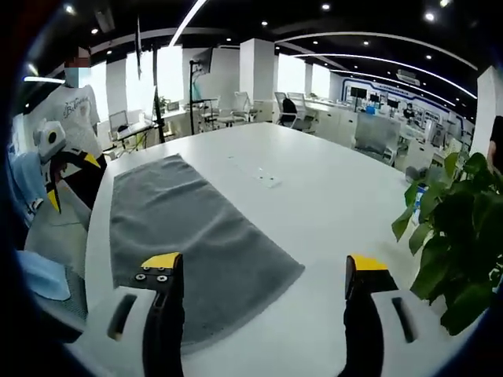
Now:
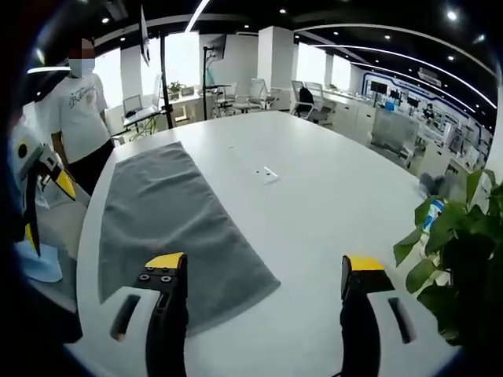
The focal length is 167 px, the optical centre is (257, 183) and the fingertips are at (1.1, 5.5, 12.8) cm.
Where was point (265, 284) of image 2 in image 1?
[292, 269]
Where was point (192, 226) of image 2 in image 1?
[211, 229]
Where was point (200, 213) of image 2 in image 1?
[217, 216]
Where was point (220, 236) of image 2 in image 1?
[241, 235]
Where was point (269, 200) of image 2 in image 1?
[277, 201]
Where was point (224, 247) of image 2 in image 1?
[247, 243]
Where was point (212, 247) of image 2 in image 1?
[235, 245]
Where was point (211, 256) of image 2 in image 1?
[237, 253]
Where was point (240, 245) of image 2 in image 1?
[261, 240]
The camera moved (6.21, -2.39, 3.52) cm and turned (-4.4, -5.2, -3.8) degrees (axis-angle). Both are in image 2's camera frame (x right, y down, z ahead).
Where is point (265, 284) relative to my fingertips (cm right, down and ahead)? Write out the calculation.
In image 1: (292, 269)
Lens distortion: too large to triangulate
Estimated depth ≈ 22.9 cm
Right of the camera ≈ 1.1 cm
Down from the camera ≈ 16.0 cm
Offset = (right, down, depth) − fingertips = (1.1, 16.0, 22.9) − (1.1, 5.5, 12.8) = (0.0, 10.5, 10.1) cm
Between the fingers? no
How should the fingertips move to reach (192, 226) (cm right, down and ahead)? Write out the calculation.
In image 1: (211, 229)
Lens distortion: too large to triangulate
Estimated depth ≈ 31.6 cm
Right of the camera ≈ -13.5 cm
Down from the camera ≈ 8.9 cm
Offset = (right, down, depth) − fingertips = (-13.5, 8.9, 31.6) − (1.1, 5.5, 12.8) = (-14.6, 3.4, 18.8) cm
Between the fingers? no
